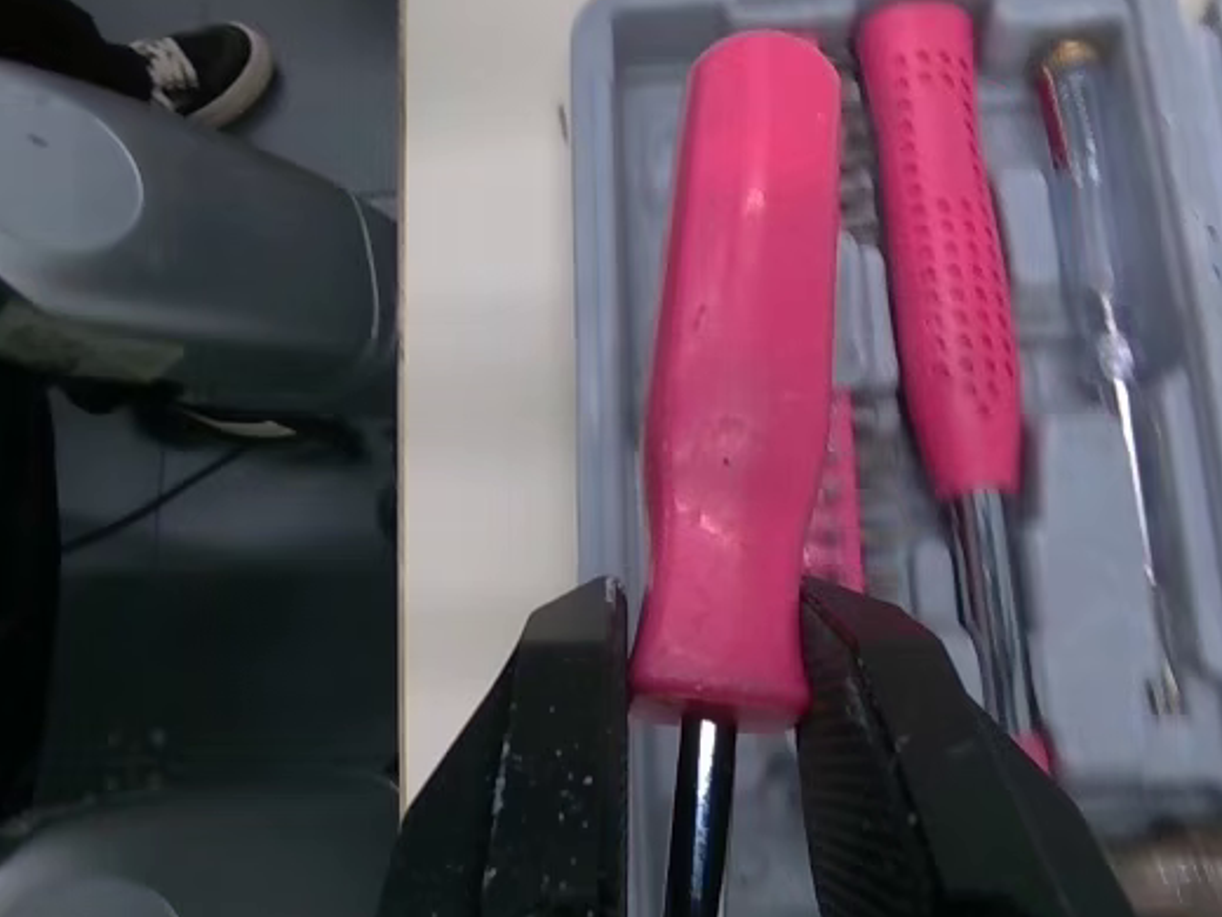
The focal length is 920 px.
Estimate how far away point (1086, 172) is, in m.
0.177
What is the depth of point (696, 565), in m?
0.092
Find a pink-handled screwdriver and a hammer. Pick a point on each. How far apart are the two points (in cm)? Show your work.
Pink-handled screwdriver: pixel (727, 407), depth ≈ 9.7 cm
Hammer: pixel (941, 271), depth ≈ 16.9 cm
Difference across the image ≈ 5.9 cm
Depth difference = 16.9 − 9.7 = 7.2 cm
Straight-line distance = √(difference across the image² + depth difference²) = √(5.9² + 7.2²) = 9.3 cm
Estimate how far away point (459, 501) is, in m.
0.187
